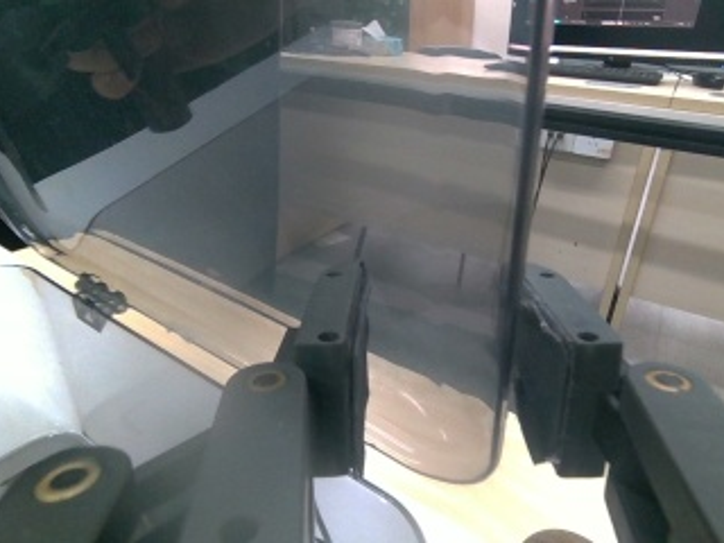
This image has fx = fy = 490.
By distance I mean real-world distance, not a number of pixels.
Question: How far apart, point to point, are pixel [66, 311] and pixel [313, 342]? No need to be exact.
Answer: 7 inches.

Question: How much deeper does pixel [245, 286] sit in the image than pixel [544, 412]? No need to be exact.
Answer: 3 inches.

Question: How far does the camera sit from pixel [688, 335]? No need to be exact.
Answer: 58 inches.

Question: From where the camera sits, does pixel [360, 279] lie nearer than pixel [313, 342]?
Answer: No.

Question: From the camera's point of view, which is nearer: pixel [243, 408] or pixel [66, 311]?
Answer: Pixel [243, 408].

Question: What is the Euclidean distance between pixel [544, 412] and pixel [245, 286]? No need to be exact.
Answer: 4 inches.

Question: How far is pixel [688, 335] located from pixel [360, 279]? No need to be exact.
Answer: 68 inches.

